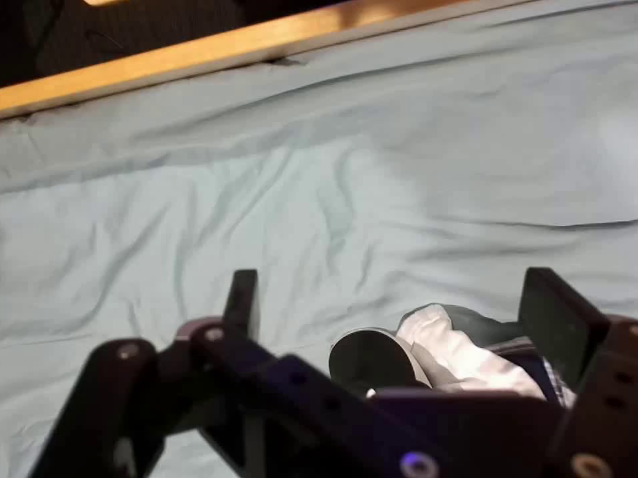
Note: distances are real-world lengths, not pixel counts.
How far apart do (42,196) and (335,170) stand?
0.41 metres

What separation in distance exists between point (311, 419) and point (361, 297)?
1.763 ft

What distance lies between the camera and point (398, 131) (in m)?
0.53

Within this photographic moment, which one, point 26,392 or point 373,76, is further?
point 26,392

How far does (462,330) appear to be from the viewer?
23.42 inches

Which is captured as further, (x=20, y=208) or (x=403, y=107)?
(x=20, y=208)

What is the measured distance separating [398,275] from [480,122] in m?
0.20

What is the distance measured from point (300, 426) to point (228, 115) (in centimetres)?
49.4

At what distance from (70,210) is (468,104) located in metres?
0.52

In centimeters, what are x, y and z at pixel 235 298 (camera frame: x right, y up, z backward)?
(-2.3, -1.6, -13.4)

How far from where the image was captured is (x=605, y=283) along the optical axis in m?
0.55

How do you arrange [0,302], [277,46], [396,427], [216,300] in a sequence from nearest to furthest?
[396,427] < [277,46] < [216,300] < [0,302]

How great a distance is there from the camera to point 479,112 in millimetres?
511

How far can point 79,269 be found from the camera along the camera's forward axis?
688 millimetres

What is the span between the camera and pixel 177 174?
602 mm

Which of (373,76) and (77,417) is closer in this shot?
(77,417)

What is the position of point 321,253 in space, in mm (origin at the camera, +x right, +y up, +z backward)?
(2, -19, -607)

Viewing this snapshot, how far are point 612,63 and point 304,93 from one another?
0.30 metres

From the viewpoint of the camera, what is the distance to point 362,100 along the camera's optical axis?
526mm

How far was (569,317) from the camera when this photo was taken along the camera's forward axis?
0.14 m

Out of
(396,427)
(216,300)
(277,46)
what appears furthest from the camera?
(216,300)

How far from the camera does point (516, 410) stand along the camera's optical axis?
0.09 meters

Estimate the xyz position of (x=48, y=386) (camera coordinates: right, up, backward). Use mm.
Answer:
(-446, -243, -790)
